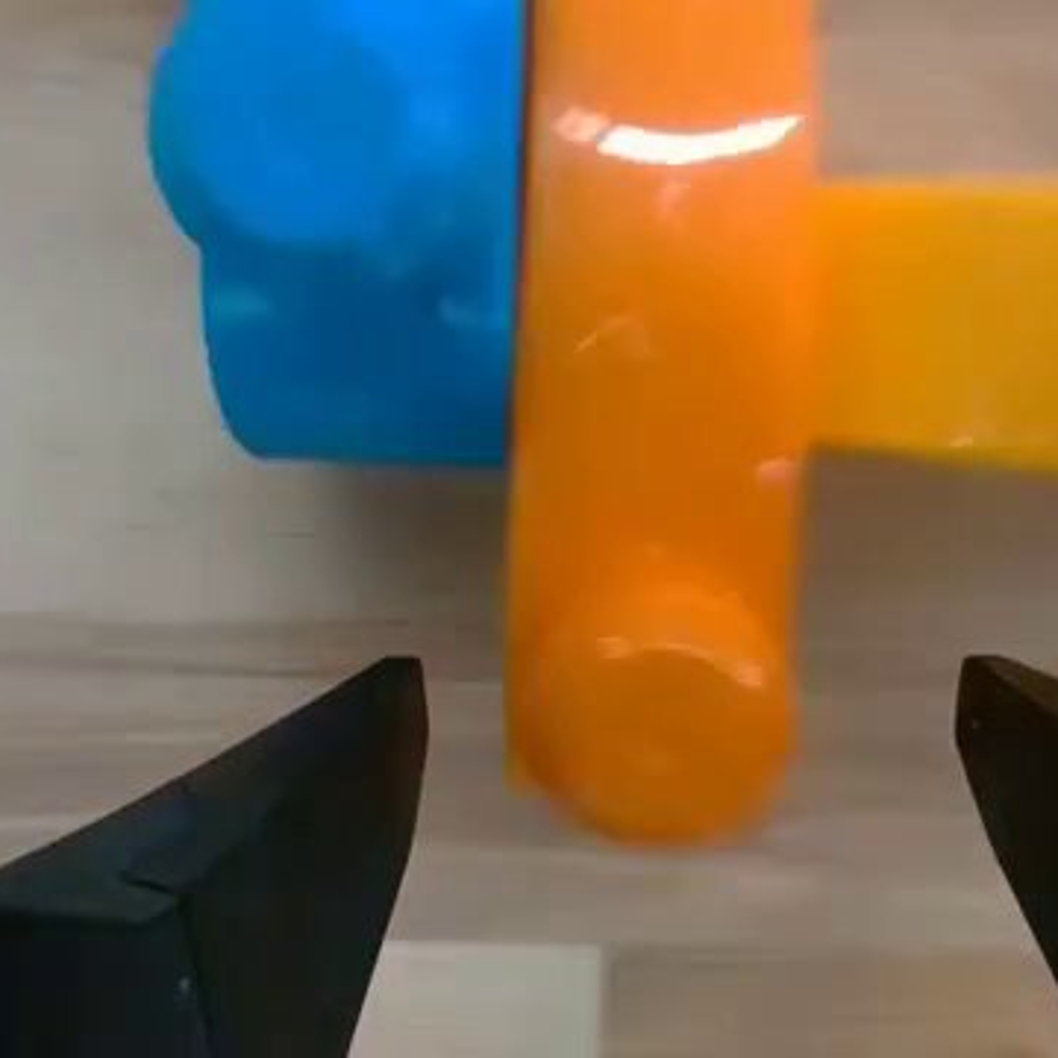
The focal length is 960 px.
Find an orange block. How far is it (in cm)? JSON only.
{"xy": [650, 412], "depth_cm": 8.9}
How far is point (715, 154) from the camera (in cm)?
8.5
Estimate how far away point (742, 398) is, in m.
0.090
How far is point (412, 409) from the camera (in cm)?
9.4
